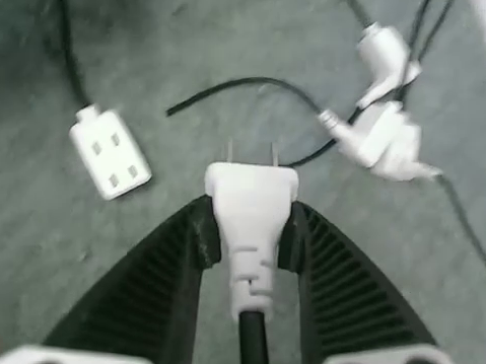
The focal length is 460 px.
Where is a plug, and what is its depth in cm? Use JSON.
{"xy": [252, 202], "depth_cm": 12.9}
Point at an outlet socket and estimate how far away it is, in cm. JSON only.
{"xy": [110, 153], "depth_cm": 28.7}
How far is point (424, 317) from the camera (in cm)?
40.7
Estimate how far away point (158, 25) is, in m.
0.33
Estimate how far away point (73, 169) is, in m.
0.29
